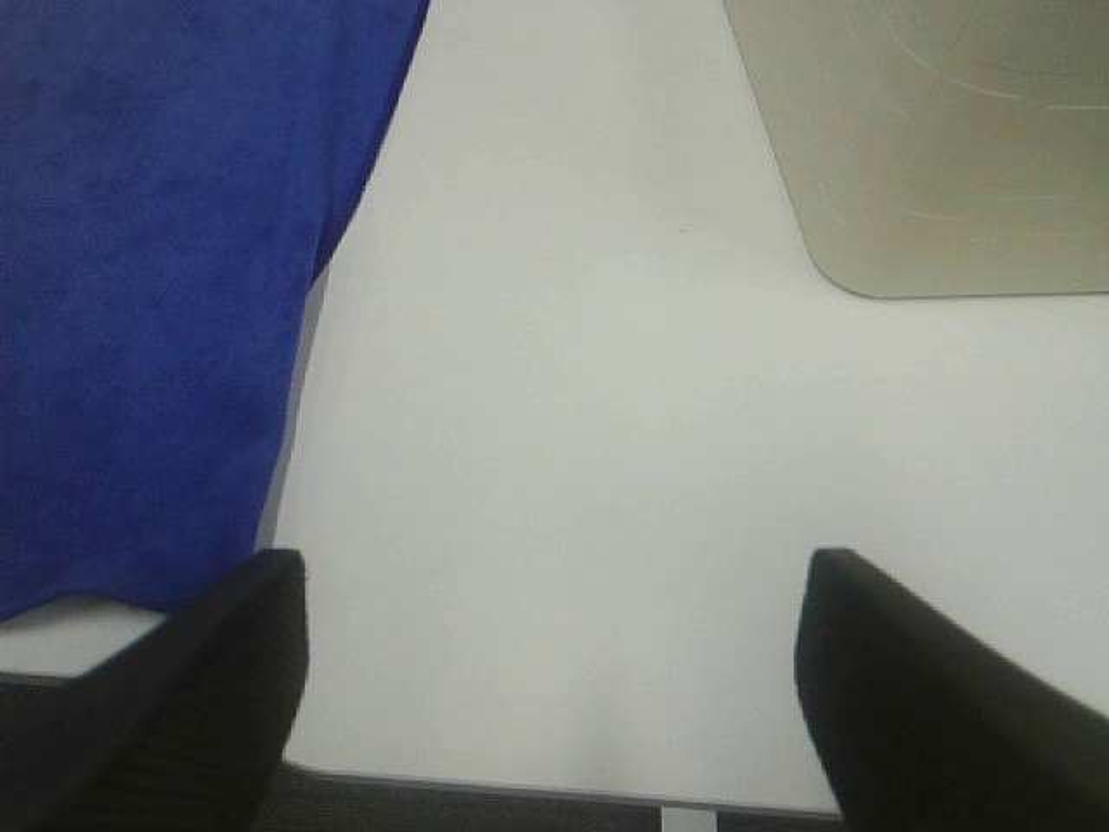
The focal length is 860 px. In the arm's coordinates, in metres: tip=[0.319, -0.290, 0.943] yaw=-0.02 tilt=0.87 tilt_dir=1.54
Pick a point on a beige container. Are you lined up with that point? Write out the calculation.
Beige container: at (936, 141)
Where the gripper would land if it went straight down: (528, 766)
Gap right in the image ≈ 0.162 m
Gap up in the image ≈ 0.225 m
Image right, in the arm's axes = (cos(yaw), sin(yaw)) = (cos(-0.02), sin(-0.02)) = (1.000, -0.020)
Image up, in the arm's axes = (-sin(yaw), cos(yaw)) = (0.020, 1.000)
Move = gap right × image right + gap up × image up = 0.162 × (1.000, -0.020) + 0.225 × (0.020, 1.000) = (0.167, 0.222) m
New position = tip + move = (0.319, -0.290) + (0.167, 0.222) = (0.486, -0.068) m
Length of the move = √(0.167² + 0.222²) = 0.278 m
Lined up (within 0.02 m)? 0.278 ≥ 0.02, so no
